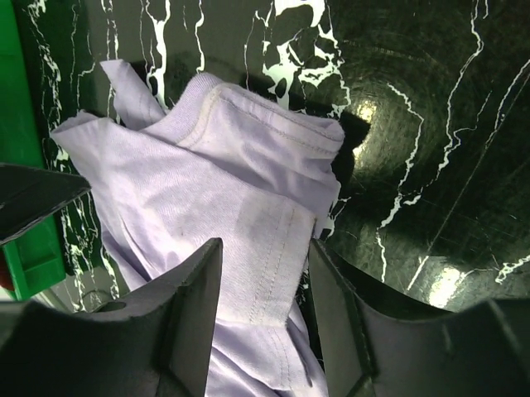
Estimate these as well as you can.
With respect to the lavender cloth at pixel (230, 167), is the green tray at pixel (34, 256) on the right or the left as seen in the photo?
left
Measured from the camera, is the lavender cloth at pixel (230, 167) farther or closer than the green tray at pixel (34, 256)?
closer
Which direction in the image, down or up, should the lavender cloth at pixel (230, 167) be moved toward the green tray at pixel (34, 256)?
down
